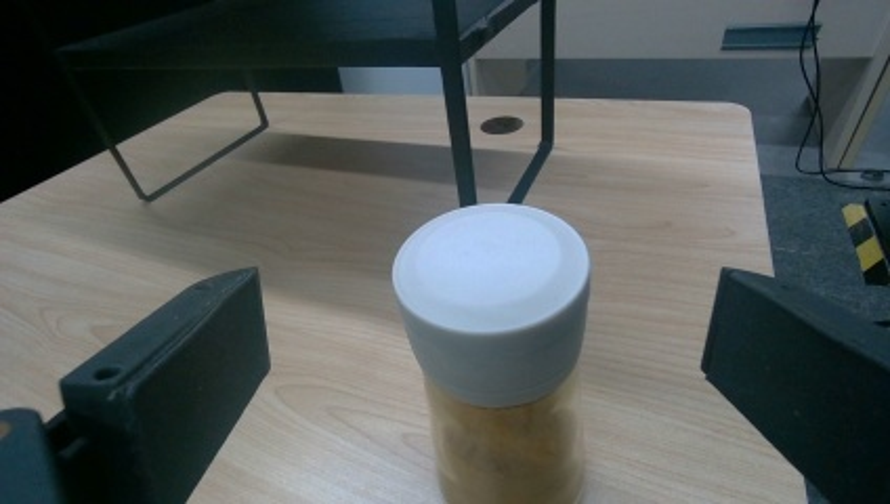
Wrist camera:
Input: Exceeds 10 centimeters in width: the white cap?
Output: No
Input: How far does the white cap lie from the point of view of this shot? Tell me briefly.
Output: Close to 17.5 centimeters.
